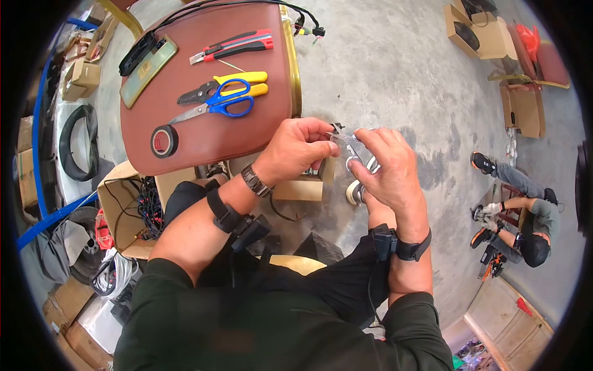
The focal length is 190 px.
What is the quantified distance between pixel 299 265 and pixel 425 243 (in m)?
0.417

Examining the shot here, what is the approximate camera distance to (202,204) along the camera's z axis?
25.1 cm

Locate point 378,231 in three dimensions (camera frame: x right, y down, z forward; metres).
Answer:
(0.130, 0.072, 0.296)

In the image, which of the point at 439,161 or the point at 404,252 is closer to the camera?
the point at 404,252

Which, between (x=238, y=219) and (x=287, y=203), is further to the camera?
(x=287, y=203)

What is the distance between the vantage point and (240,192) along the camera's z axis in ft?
0.816

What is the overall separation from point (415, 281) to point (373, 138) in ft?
0.857

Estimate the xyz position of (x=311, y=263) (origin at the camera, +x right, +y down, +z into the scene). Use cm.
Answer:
(3.4, 25.1, 60.2)

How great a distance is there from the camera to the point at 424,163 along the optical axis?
0.797 metres

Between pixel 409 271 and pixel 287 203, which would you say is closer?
pixel 409 271

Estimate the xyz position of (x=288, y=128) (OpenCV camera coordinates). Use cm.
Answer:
(-1.8, -8.3, 25.2)

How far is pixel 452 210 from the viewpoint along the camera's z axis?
0.878 metres

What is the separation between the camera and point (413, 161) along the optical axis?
240 mm

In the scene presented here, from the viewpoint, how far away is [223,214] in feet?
0.811

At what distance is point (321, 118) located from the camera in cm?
72.4

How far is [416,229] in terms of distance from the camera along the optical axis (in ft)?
0.835

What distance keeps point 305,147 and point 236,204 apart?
0.121 metres

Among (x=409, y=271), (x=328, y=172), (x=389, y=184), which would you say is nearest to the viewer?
(x=389, y=184)

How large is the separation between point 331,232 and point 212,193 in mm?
681

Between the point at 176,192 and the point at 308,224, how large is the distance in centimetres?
59.7

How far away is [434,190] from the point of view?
837 millimetres

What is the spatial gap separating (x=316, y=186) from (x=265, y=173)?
0.451 meters

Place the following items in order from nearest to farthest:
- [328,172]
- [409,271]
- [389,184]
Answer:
[389,184], [409,271], [328,172]
